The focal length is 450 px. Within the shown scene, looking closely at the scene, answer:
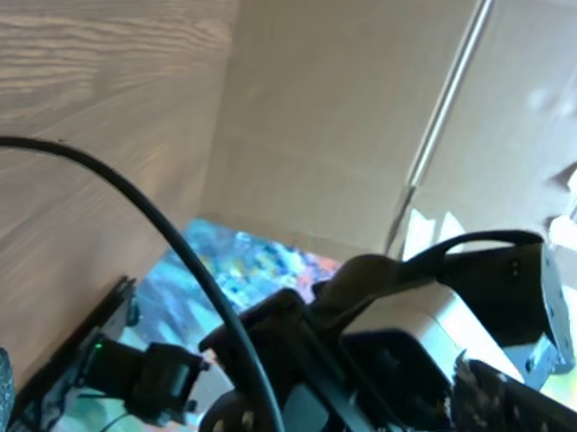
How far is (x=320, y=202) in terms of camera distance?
3.394 ft

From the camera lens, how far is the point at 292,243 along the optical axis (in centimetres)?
108.2

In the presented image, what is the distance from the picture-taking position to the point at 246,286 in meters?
1.152

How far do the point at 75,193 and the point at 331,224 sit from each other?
0.685 metres

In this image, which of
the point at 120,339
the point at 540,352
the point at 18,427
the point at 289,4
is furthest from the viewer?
the point at 289,4

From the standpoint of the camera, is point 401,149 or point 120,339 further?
point 401,149

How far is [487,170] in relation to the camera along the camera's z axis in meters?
0.971

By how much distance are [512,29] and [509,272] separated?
805 mm

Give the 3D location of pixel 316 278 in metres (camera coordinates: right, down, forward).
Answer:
(0.064, 0.152, 1.116)

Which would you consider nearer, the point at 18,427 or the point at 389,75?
the point at 18,427

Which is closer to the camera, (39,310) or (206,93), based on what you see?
(39,310)

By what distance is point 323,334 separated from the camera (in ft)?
0.619

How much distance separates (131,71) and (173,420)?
1.289 ft

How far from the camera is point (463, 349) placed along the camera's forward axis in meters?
0.141

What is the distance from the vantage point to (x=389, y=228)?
3.420 ft

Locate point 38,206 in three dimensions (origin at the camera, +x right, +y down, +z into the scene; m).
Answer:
(-0.224, -0.009, 0.381)

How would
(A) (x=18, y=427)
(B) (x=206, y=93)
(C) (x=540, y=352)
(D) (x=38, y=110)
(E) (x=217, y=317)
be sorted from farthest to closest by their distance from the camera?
(E) (x=217, y=317) → (B) (x=206, y=93) → (A) (x=18, y=427) → (D) (x=38, y=110) → (C) (x=540, y=352)

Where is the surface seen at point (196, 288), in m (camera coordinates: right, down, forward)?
(-0.244, 0.191, 1.177)

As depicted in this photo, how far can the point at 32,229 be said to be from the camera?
0.384 m

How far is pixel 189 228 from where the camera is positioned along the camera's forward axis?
110.7 cm

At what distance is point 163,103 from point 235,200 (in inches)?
17.96

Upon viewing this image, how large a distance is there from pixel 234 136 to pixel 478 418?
94.3 centimetres

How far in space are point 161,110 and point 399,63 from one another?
1.651ft
